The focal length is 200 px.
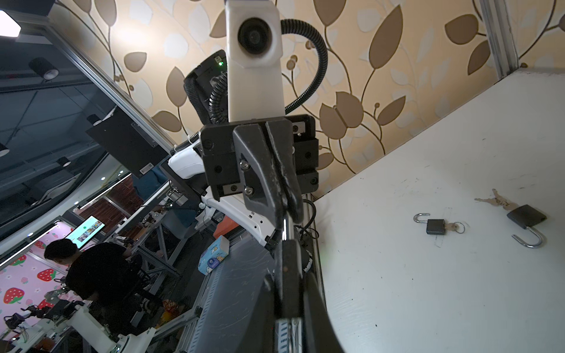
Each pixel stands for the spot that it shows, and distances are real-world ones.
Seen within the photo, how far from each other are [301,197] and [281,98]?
0.091 m

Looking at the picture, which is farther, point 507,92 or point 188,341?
point 188,341

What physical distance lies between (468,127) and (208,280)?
3.461 feet

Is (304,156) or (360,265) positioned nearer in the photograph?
(304,156)

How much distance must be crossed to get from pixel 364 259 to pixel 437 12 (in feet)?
2.221

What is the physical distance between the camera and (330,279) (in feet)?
1.580

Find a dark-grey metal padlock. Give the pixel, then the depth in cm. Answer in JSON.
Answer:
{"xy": [287, 259], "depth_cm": 9.1}

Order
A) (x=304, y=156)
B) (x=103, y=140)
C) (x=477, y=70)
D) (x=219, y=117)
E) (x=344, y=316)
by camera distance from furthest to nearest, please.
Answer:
(x=103, y=140) → (x=477, y=70) → (x=344, y=316) → (x=219, y=117) → (x=304, y=156)

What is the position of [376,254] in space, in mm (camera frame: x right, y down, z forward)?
(198, 176, 451)

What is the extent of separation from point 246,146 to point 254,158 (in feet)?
0.046

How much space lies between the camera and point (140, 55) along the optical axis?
0.628 metres

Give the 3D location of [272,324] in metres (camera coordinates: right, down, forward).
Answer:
(-0.006, 0.047, 0.065)

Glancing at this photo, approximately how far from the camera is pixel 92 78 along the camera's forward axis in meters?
0.640

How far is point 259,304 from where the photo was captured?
0.247 ft

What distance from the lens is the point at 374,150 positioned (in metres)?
0.750

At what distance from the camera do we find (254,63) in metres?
0.140

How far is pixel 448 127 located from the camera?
580 millimetres

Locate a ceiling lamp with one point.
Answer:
(9, 26)

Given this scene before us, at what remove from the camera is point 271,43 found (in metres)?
0.136
